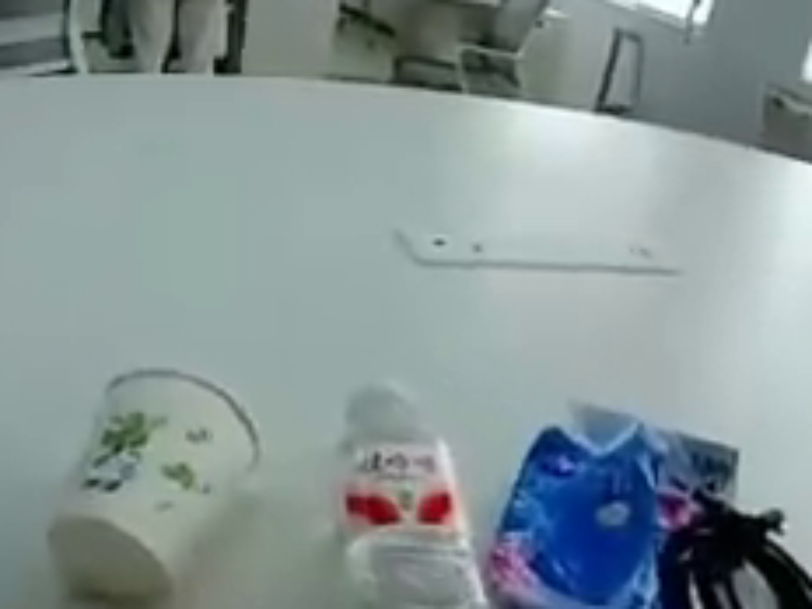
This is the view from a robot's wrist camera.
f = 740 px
Prompt: Asked which side of the white paper cup the blue tissue pack is on, which answer would be the truth, right or left?
A) left B) right
Response: B

Prompt: In the camera's view, which way would the blue tissue pack need to slide to line up with the white paper cup: right or left?
A) right B) left
Response: B

